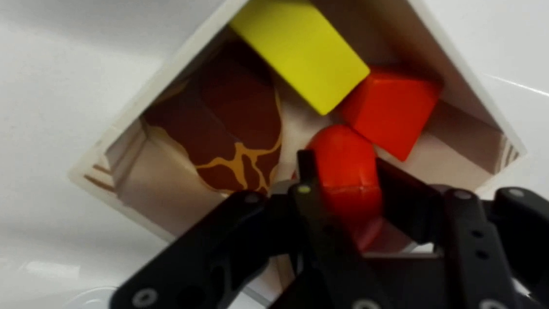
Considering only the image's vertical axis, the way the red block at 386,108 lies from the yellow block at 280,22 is down.
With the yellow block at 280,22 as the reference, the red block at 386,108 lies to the right in the picture.
